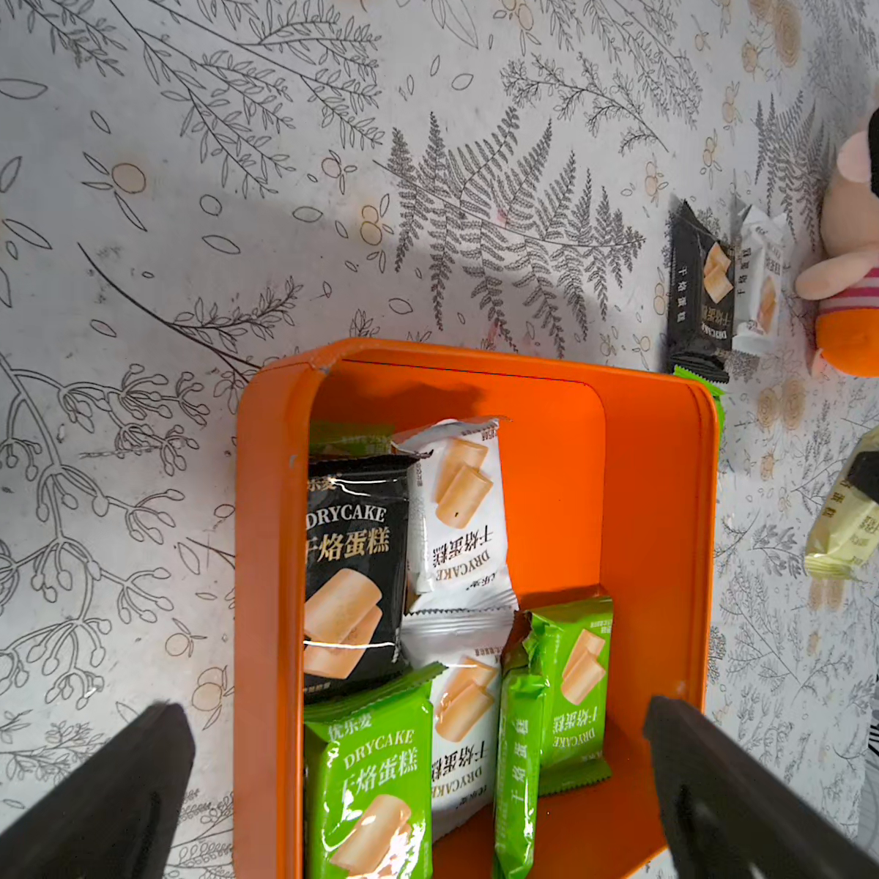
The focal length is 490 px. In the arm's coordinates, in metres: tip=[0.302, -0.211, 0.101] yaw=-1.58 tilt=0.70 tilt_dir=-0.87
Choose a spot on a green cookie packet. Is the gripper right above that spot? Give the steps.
Green cookie packet: at (524, 688)
Going straight down, the gripper lands at: (299, 619)
Offset right in the image ≈ 0.085 m
Offset up in the image ≈ -0.040 m
Image right, in the arm's axes = (cos(yaw), sin(yaw)) = (cos(-1.58), sin(-1.58)) = (-0.009, -1.000)
Image up, in the arm's axes = (-sin(yaw), cos(yaw)) = (1.000, -0.009)
Move = offset right × image right + offset up × image up = 0.085 × (-0.009, -1.000) + (-0.040) × (1.000, -0.009) = (-0.041, -0.085) m
New position = tip + move = (0.302, -0.211) + (-0.041, -0.085) = (0.261, -0.296) m
Length of the move = √((-0.041)² + (-0.085)²) = 0.094 m
Lined up (within 0.02 m)? 0.094 ≥ 0.02, so no
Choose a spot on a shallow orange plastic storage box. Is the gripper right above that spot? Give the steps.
Shallow orange plastic storage box: at (606, 434)
Going straight down, the gripper lands at: (299, 619)
Offset right in the image ≈ 0.177 m
Offset up in the image ≈ 0.048 m
Image right, in the arm's axes = (cos(yaw), sin(yaw)) = (cos(-1.58), sin(-1.58)) = (-0.009, -1.000)
Image up, in the arm's axes = (-sin(yaw), cos(yaw)) = (1.000, -0.009)
Move = offset right × image right + offset up × image up = 0.177 × (-0.009, -1.000) + 0.048 × (1.000, -0.009) = (0.046, -0.177) m
New position = tip + move = (0.302, -0.211) + (0.046, -0.177) = (0.348, -0.388) m
Length of the move = √(0.046² + (-0.177)²) = 0.183 m
Lined up (within 0.02 m)? 0.183 ≥ 0.02, so no
